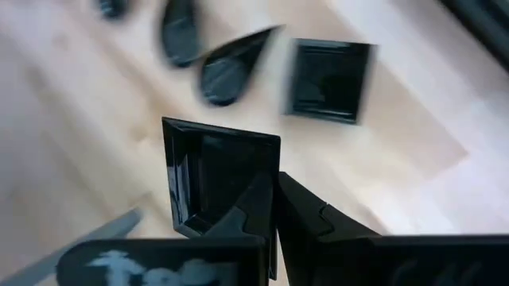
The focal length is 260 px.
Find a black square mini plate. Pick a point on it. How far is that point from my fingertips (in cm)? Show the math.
Where the fingertips would meet: pixel (277, 185), depth ≈ 10.9 cm
Black square mini plate: pixel (331, 63), depth ≈ 20.6 cm
Forward = object depth - fingertip depth = 20.6 - 10.9 = 9.7 cm
Right of the fingertips ≈ 5.2 cm
Down from the fingertips ≈ -8.1 cm
Straight-line distance = √(forward² + right² + down²) = √(9.7² + 5.2² + (-8.1)²) = 13.7 cm
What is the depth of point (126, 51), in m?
0.273
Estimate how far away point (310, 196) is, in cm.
8.1
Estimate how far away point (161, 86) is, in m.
0.269
